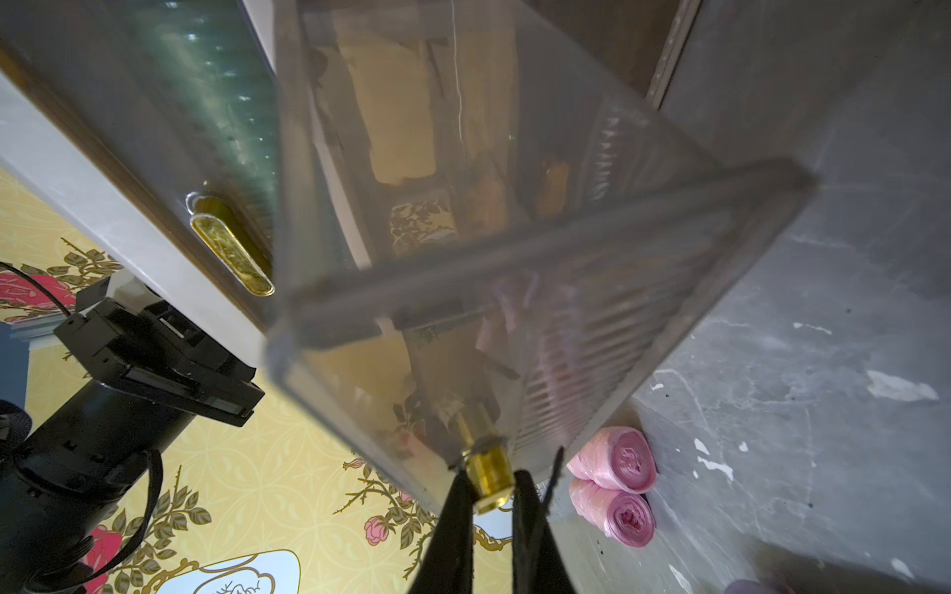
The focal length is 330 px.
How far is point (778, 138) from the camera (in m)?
0.117
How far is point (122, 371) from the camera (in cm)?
17.7
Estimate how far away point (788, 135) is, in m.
0.114
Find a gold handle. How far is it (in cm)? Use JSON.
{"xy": [216, 223], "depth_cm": 13.7}
